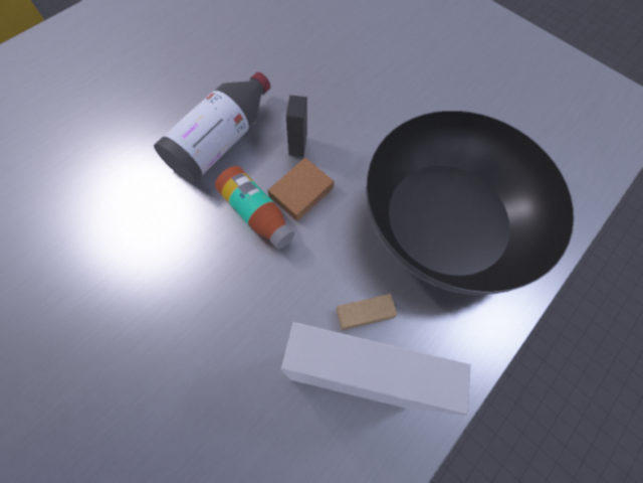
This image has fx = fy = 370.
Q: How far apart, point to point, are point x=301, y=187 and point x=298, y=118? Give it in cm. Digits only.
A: 8.9
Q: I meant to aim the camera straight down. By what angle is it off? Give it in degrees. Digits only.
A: 23
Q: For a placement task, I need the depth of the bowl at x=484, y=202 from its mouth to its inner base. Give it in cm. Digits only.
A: 6.8
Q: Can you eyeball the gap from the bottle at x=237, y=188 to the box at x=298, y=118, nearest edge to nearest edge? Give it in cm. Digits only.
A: 7.3
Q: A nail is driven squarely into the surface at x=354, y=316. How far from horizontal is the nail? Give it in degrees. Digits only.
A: 90
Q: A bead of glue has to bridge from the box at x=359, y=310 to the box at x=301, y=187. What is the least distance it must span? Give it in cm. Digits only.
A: 12.9
